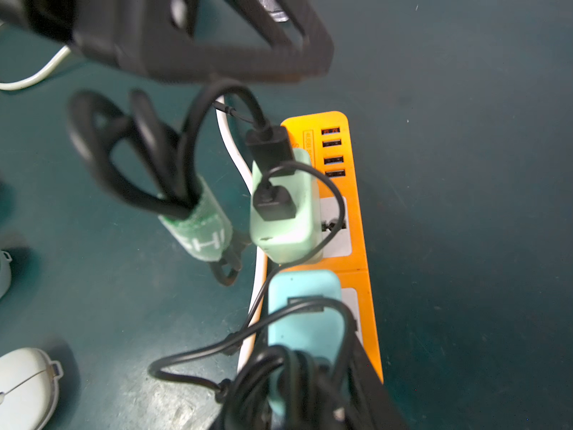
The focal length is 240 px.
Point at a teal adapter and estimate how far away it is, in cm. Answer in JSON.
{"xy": [285, 238], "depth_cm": 10.1}
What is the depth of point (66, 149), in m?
0.261
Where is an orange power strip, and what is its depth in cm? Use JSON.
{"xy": [319, 132], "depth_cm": 15.5}
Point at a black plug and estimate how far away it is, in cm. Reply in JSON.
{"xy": [273, 203], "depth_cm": 9.7}
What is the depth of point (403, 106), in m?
0.209
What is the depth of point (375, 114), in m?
0.210
